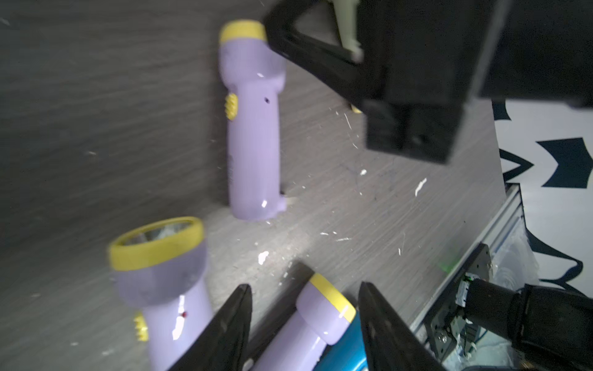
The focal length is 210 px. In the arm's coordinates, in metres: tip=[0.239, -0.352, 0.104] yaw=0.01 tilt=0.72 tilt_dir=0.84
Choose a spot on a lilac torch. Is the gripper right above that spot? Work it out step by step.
Lilac torch: pixel (157, 257)
Spot straight below the gripper: (248, 248)
Gap right in the image ≈ -0.058 m
Gap up in the image ≈ 0.013 m (as if seen from straight overhead; perspective puts the point's pixel below the landing spot)
Image right, in the arm's axes = (cos(yaw), sin(yaw)) = (cos(0.01), sin(0.01)) = (1.000, 0.010)
Image up, in the arm's axes = (-sin(yaw), cos(yaw)) = (-0.010, 1.000)
Move = gap right × image right + gap up × image up = -0.058 × (1.000, 0.010) + 0.013 × (-0.010, 1.000) = (-0.058, 0.012) m
Target = tip + move = (0.239, -0.352) + (-0.058, 0.012) = (0.181, -0.340) m
Length of the move = √((-0.058)² + 0.012²) = 0.059 m
Lined up (within 0.02 m)? 0.059 ≥ 0.02, so no
